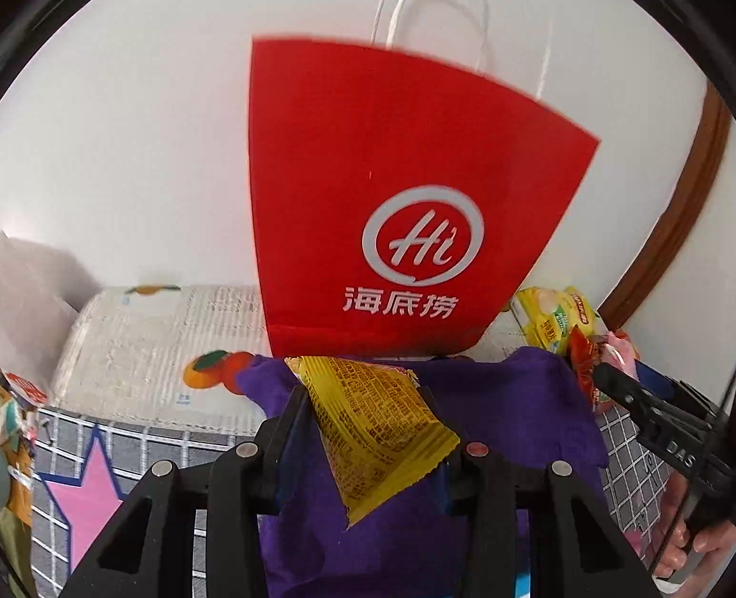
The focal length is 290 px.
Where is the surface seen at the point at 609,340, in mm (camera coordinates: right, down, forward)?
(338, 50, 303)

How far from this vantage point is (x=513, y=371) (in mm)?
284

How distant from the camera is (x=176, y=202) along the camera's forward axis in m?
0.248

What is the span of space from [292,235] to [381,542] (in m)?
0.240

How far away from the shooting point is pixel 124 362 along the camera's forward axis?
0.749 feet

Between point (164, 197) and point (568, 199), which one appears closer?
point (568, 199)

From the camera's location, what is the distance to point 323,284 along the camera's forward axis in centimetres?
21.6

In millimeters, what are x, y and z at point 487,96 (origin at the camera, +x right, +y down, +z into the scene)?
(64, -110, 120)

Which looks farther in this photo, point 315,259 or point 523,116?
point 315,259

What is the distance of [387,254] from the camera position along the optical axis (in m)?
0.198

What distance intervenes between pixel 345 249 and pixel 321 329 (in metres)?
0.091

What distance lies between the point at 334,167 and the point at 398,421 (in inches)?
5.07

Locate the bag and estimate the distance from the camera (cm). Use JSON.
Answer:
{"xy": [390, 170], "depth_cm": 15.1}

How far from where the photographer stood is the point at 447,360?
10.74 inches

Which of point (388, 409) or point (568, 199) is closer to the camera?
point (388, 409)

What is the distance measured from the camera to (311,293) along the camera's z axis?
0.728ft

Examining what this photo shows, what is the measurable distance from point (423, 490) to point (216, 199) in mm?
338

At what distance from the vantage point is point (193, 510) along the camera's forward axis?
5.6cm
